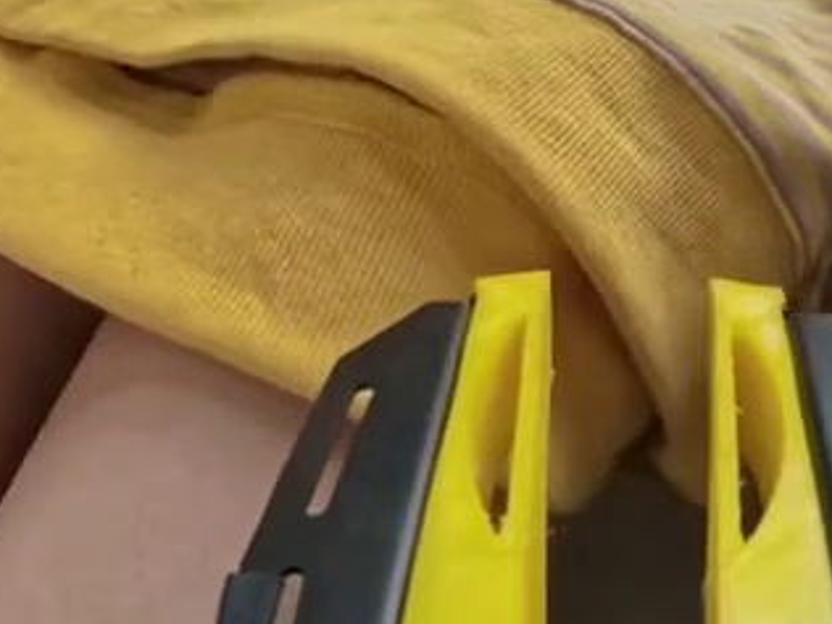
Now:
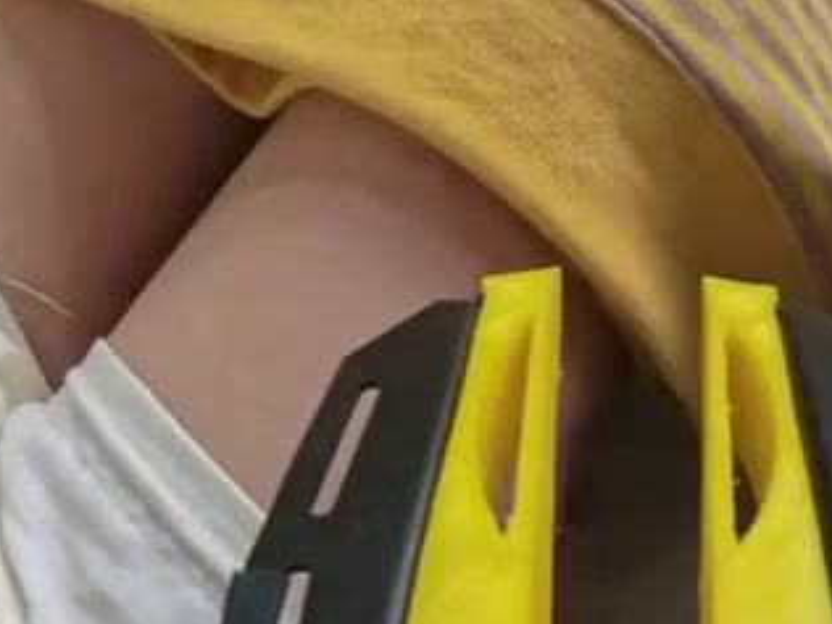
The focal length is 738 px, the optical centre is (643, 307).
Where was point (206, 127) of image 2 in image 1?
[38, 333]
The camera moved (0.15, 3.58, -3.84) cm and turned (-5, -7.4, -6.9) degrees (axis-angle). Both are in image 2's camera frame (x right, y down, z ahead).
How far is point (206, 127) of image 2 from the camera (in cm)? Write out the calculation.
Same point in image 1: (38, 333)
Lens distortion: too large to triangulate
Depth ≈ 27.1 cm
